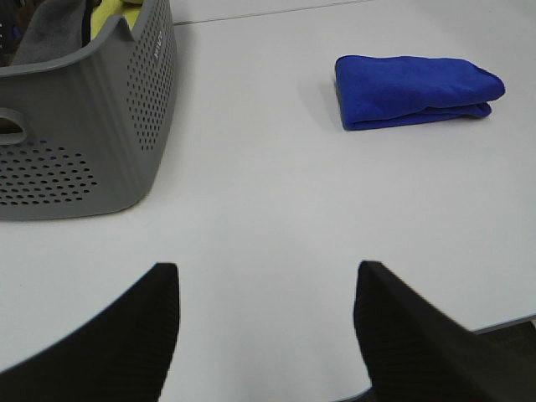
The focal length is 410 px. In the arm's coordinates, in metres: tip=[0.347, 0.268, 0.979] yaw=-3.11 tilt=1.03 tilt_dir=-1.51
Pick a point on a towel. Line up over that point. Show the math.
Towel: pixel (406, 90)
Where the gripper would land: below the image
Error right in the image ≈ 0.159 m
Error up in the image ≈ 0.337 m
Image right, in the arm's axes = (cos(yaw), sin(yaw)) = (cos(-3.11), sin(-3.11)) = (-1.000, -0.032)
Image up, in the arm's axes = (-sin(yaw), cos(yaw)) = (0.032, -1.000)
Move = error right * image right + error up * image up = 0.159 * (-1.000, -0.032) + 0.337 * (0.032, -1.000) = (-0.148, -0.342) m
New position = tip + move = (0.347, 0.268) + (-0.148, -0.342) = (0.199, -0.074) m
Length of the move = sqrt((-0.148)^2 + (-0.342)^2) = 0.373 m
Lined up before moving (within 0.02 m)? 0.373 >= 0.02, so no
